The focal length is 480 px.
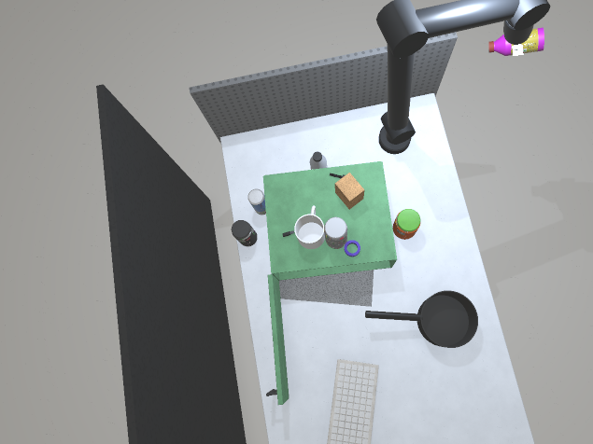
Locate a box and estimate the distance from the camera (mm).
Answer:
[349, 190], 1392 mm

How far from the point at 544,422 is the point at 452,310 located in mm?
969

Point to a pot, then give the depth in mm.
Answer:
(441, 319), 1519 mm

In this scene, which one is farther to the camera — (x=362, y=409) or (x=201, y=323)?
(x=201, y=323)

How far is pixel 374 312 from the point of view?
143.1 cm

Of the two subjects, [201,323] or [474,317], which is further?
[201,323]

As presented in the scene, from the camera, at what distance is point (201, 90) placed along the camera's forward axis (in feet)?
4.73

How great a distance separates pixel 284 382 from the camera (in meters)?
1.44

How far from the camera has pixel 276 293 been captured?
4.939 feet

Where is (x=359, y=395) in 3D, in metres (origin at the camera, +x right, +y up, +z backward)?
(0.193, -0.536, -1.475)

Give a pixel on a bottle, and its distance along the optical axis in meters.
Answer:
(528, 45), 1.300 meters

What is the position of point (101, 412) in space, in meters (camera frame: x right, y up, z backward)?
(-0.892, -0.874, -2.232)

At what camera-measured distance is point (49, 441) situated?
87.50 inches

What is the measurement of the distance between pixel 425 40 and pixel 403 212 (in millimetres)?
582

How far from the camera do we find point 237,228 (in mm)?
1523

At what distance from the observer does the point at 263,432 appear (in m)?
2.14

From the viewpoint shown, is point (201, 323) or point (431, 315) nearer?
point (431, 315)

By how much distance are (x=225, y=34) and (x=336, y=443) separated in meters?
2.15

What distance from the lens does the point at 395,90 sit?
1.28 metres

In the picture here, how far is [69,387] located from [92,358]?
162 millimetres

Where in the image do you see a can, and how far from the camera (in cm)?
(258, 201), 153.7 cm
